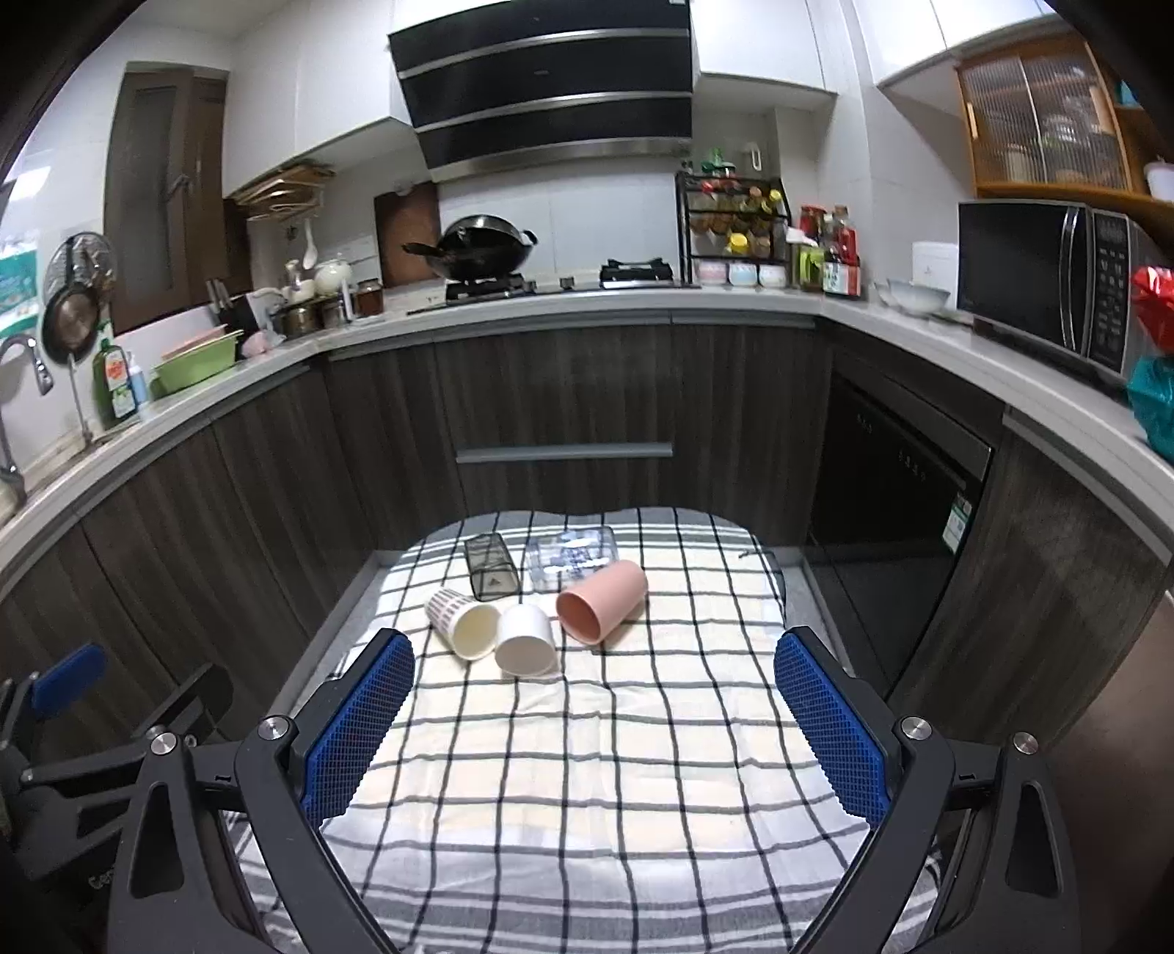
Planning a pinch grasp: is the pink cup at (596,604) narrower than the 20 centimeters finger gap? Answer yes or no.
Yes

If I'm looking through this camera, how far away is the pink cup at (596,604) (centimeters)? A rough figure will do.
Around 50 centimeters.

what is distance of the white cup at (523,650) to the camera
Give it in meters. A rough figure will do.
The depth is 0.47 meters.

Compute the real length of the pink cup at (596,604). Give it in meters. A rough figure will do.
I'd say 0.12 meters.

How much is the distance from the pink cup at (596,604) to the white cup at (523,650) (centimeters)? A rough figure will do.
My estimate is 10 centimeters.

